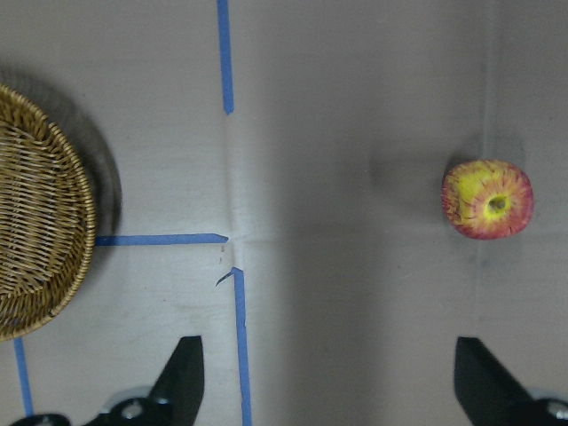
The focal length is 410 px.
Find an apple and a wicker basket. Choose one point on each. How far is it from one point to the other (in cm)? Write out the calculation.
Apple: at (488, 200), depth ≈ 33.7 cm
Wicker basket: at (48, 221), depth ≈ 39.9 cm
Difference across the image ≈ 39.5 cm
Depth difference = 39.9 − 33.7 = 6.2 cm
Total distance = √(difference across the image² + depth difference²) = √(39.5² + 6.2²) = 40.0 cm
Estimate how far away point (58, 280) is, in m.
0.40
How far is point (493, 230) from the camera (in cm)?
34.4
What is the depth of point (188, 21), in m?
0.37
